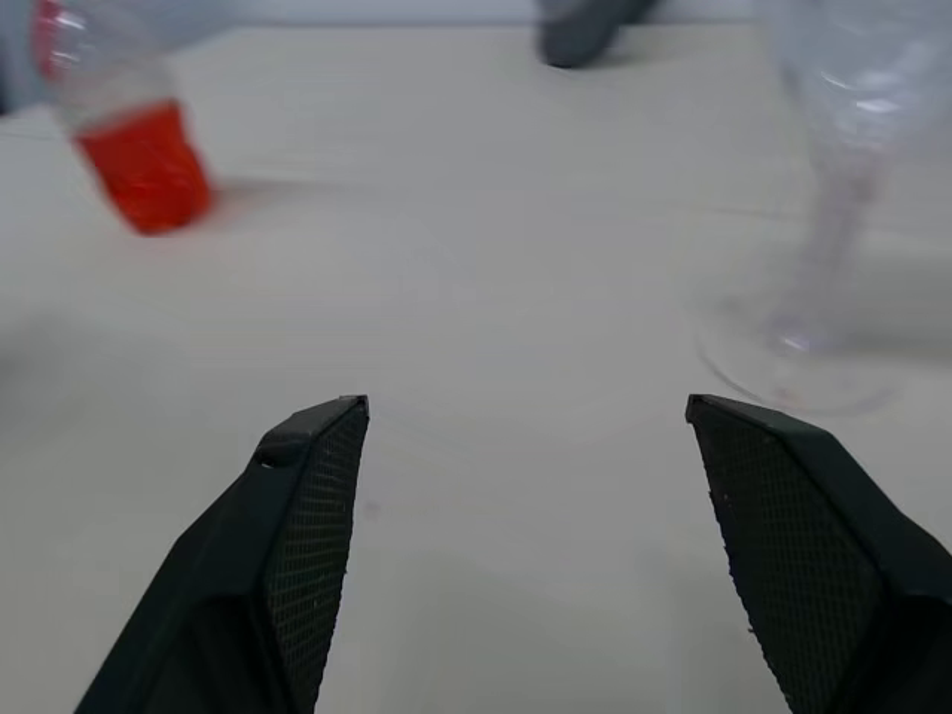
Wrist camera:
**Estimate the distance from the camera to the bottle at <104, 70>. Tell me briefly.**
Roughly 0.309 m from the viewpoint.

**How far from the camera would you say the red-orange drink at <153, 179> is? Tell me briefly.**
Depth: 0.346 m.

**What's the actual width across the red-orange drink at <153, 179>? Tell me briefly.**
I'd say 0.057 m.

